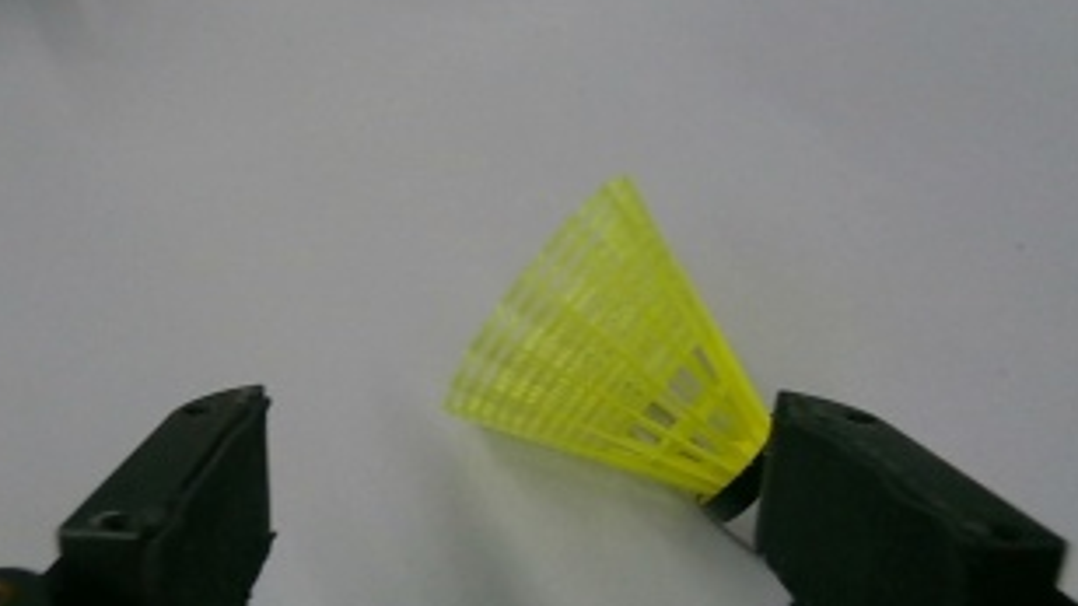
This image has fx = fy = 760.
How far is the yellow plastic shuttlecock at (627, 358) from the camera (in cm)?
15.5
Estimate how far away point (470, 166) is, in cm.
24.4
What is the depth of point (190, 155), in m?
0.26
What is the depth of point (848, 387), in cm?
18.4
